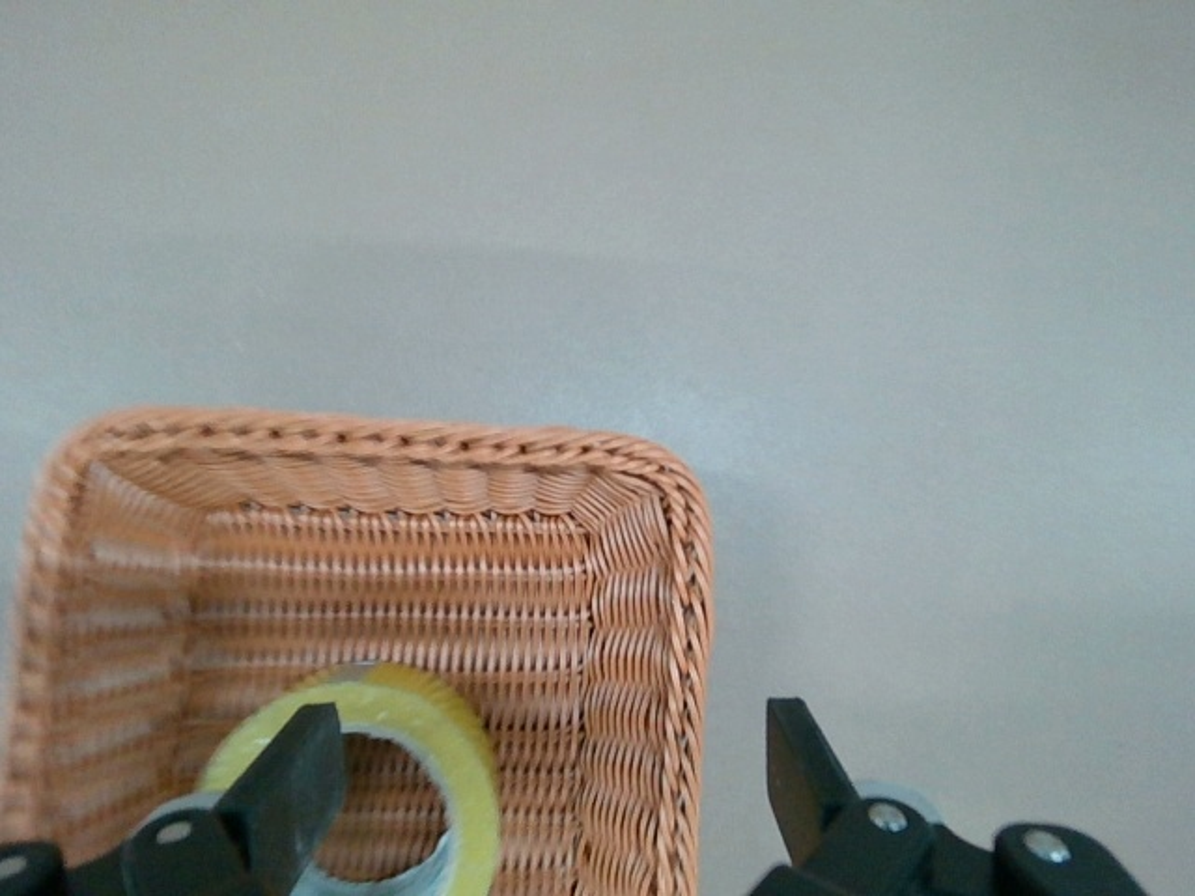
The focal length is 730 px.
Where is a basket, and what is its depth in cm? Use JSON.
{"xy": [217, 555], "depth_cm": 30.5}
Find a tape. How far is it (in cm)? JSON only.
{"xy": [400, 704], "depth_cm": 26.8}
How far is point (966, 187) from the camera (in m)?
0.376
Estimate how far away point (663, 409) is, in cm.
34.3
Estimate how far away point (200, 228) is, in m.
0.322
